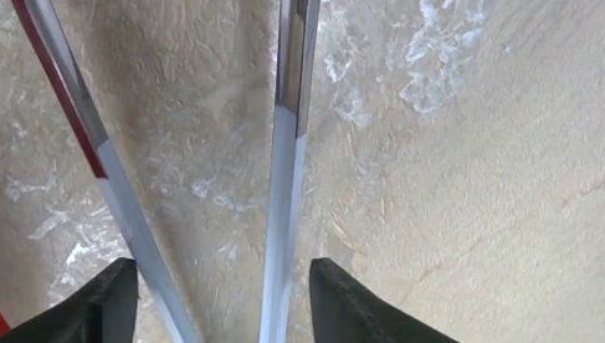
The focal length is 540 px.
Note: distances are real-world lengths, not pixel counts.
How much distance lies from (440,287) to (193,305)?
0.10 meters

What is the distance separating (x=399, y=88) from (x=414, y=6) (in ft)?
0.08

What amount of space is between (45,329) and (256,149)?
8.8 cm

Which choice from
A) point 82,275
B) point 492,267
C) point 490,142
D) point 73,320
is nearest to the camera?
point 73,320

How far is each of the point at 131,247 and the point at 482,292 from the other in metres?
0.14

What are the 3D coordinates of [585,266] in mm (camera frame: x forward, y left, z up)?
(230, -112, -39)

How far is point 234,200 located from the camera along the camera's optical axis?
16.8 centimetres

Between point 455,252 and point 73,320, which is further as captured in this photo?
point 455,252

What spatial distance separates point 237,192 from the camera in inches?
6.57

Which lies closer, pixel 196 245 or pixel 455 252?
pixel 196 245

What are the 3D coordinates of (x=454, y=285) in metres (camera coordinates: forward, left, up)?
(0.213, -0.057, -0.044)

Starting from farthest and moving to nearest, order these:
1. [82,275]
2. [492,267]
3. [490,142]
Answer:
1. [492,267]
2. [490,142]
3. [82,275]

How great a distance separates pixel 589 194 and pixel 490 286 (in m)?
0.05

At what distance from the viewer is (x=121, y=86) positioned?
14.2cm

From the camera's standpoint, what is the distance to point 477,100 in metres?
0.18

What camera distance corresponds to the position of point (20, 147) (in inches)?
5.53

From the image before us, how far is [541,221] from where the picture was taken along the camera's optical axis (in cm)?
21.0

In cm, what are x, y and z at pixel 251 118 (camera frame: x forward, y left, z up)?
(15.7, 1.5, 1.5)

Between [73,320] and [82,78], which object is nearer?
[73,320]

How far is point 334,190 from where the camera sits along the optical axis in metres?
0.18

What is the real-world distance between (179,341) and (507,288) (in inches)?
5.15

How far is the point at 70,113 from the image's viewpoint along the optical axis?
137 mm

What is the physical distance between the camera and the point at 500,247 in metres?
0.21
